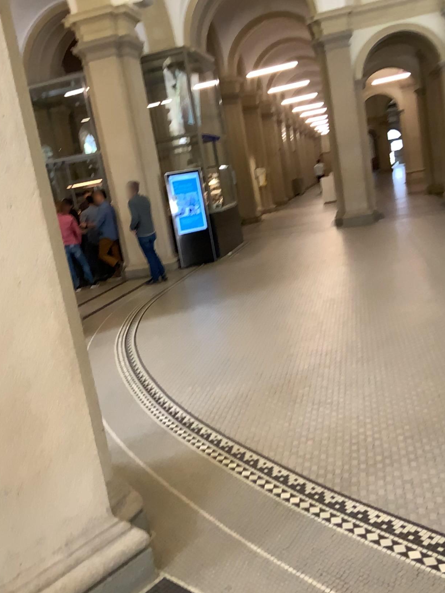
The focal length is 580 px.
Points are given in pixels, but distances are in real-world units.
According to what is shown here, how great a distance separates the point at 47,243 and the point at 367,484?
177 centimetres

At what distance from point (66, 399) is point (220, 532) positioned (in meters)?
0.93

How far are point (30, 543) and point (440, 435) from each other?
204 centimetres

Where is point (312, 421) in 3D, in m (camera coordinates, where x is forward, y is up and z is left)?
(3.42, -0.74, -0.53)

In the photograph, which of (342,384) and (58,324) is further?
(342,384)

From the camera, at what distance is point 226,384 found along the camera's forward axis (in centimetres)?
430

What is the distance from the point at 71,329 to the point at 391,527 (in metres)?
1.48

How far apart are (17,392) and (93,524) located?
63cm

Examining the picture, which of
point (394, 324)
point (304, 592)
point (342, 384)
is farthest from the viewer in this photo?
point (394, 324)

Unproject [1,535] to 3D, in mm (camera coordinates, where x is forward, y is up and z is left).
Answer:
(1923, -796, 737)

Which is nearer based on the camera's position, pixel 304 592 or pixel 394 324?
pixel 304 592

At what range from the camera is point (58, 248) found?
83.7 inches

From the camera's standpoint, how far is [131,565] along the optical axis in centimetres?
223

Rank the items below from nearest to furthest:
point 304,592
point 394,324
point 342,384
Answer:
point 304,592 → point 342,384 → point 394,324

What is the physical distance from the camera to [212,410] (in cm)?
383

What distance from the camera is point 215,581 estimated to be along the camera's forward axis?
7.16 ft

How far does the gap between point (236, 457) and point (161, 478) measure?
16.6 inches

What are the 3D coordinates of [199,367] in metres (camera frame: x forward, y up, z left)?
(4.75, -0.58, 0.19)

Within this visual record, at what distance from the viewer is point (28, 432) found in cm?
199

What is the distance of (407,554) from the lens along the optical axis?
7.07ft

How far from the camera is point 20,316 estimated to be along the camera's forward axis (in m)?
1.96

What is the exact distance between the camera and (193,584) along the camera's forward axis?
218 centimetres
